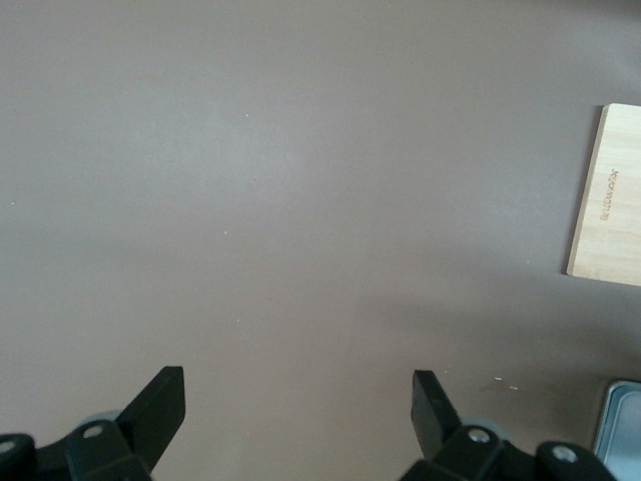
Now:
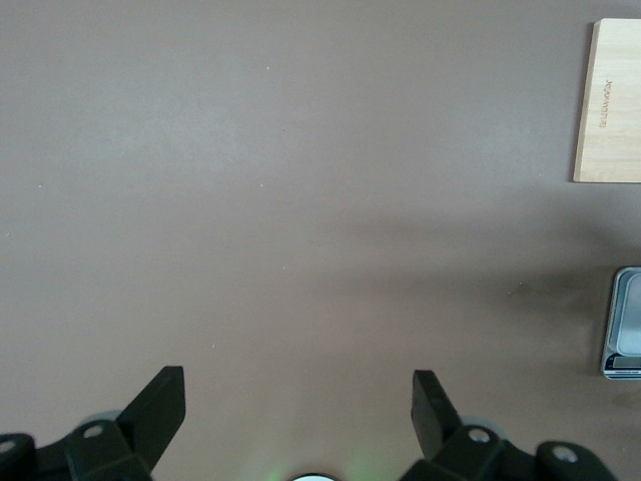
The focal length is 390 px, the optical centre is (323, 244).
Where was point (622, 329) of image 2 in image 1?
[610, 453]
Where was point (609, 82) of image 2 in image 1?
[615, 172]
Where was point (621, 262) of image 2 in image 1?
[615, 372]
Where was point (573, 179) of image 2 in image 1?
[566, 272]
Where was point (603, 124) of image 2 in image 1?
[605, 217]
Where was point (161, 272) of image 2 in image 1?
[115, 305]
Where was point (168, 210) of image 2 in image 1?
[131, 244]
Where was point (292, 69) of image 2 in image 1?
[272, 119]
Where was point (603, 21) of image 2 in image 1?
[612, 106]
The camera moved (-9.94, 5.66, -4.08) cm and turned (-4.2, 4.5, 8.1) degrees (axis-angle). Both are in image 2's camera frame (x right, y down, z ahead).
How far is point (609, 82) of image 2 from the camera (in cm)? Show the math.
Same point in image 1: (615, 172)
Lens distortion: small
With the camera's turn undone = (615, 172) rotated by (4.2, -4.5, -8.1) degrees = (561, 109)
Shift in x = 561 - 609 = -48 px
Pixels from centre = 561 - 323 = 238 px
Depth = (focal length * move right - pixels from centre * move ahead) / shift = (390 * (-9.94) - 238 * (-4.08)) / (-48) = (-3876.6 - (-971.04)) / (-48) = -2905.56 / (-48) = 60.5 cm
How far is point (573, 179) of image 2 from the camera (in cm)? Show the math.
Same point in image 1: (566, 272)
Lens distortion: small
With the camera's turn undone = (566, 272) rotated by (4.2, -4.5, -8.1) degrees = (525, 212)
Shift in x = 525 - 573 = -48 px
Pixels from centre = 525 - 323 = 202 px
Depth = (focal length * move right - pixels from centre * move ahead) / shift = (390 * (-9.94) - 202 * (-4.08)) / (-48) = (-3876.6 - (-824.16)) / (-48) = -3052.44 / (-48) = 63.6 cm
